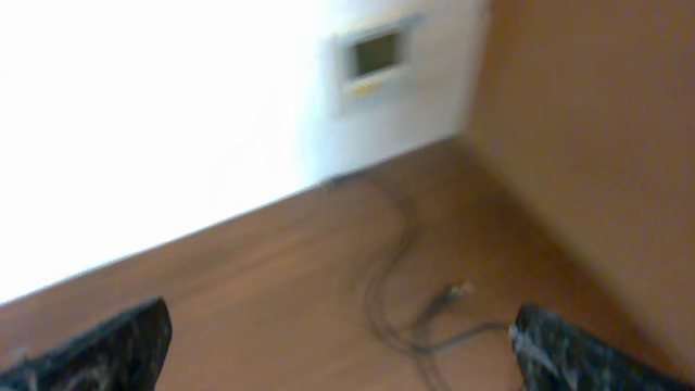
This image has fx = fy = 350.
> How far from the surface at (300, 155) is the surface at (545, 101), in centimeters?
Approximately 35.5 centimeters
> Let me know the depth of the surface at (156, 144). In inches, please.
Approximately 17.3 inches
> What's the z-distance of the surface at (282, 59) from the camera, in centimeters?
Approximately 43.0 centimeters
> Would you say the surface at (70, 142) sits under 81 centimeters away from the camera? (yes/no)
Yes
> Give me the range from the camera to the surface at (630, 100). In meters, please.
Approximately 0.368 meters
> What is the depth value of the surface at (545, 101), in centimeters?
Approximately 46.9 centimeters
